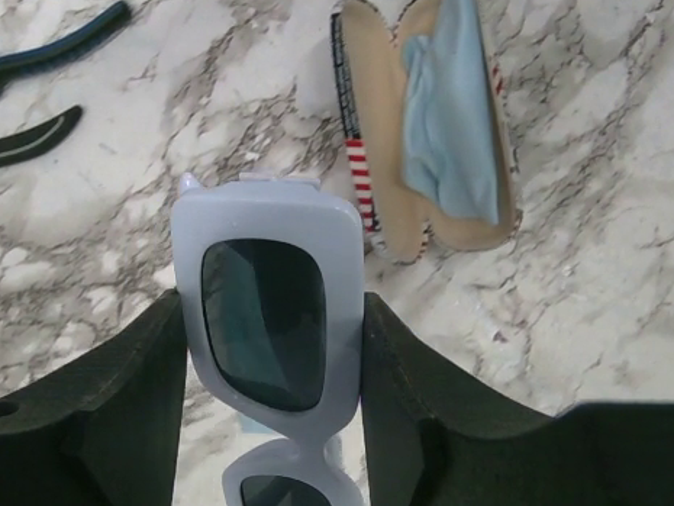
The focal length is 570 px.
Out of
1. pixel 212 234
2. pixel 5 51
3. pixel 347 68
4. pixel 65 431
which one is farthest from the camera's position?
pixel 5 51

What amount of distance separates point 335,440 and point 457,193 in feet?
0.758

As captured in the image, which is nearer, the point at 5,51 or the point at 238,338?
the point at 238,338

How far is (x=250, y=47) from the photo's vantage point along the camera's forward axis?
36.2cm

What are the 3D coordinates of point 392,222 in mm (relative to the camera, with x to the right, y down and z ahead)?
(31, -18, 330)

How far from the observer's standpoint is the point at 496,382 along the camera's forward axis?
372mm

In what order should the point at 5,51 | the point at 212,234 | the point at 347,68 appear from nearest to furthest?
the point at 212,234
the point at 347,68
the point at 5,51

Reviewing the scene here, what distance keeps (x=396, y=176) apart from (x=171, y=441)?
0.848ft

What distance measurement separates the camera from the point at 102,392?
0.081m

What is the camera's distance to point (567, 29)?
37.9 cm

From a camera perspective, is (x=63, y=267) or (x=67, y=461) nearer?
(x=67, y=461)

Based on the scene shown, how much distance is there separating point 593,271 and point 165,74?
30.5 cm

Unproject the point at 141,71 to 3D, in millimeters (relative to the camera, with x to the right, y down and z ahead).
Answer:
(-127, -117, 356)

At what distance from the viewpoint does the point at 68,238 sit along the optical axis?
351 mm

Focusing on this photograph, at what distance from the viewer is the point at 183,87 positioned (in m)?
0.358

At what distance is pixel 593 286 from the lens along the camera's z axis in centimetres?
37.8

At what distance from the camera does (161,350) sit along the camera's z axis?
108 millimetres

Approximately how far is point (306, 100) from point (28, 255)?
204 millimetres

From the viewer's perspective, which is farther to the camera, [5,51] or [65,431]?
[5,51]

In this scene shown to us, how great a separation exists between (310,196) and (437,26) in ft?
0.857

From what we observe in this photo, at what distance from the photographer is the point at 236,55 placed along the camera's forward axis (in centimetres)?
36.1

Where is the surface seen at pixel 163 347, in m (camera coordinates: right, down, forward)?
(-0.034, 0.018, 0.109)

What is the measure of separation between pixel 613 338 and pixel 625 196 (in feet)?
0.304
